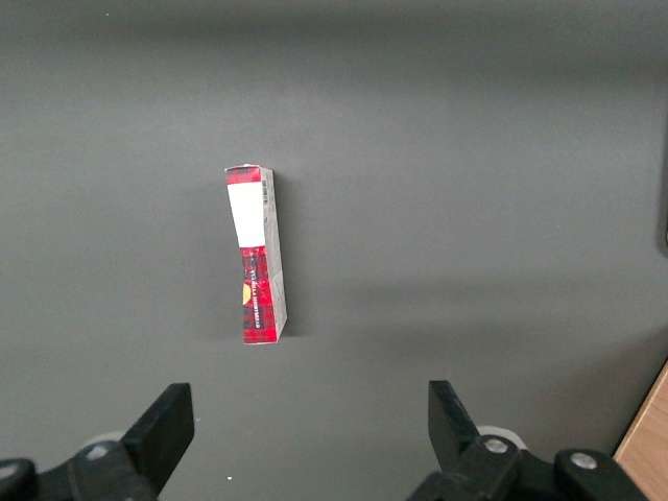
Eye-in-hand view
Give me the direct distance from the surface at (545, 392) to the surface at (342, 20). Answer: 56.9 centimetres
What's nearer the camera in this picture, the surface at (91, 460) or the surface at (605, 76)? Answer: The surface at (91, 460)
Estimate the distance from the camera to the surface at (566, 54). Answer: 48.9 centimetres
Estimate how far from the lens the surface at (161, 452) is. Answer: 11.6 centimetres
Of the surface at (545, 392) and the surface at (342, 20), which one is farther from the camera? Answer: The surface at (545, 392)
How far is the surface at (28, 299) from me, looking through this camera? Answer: 54.6 centimetres
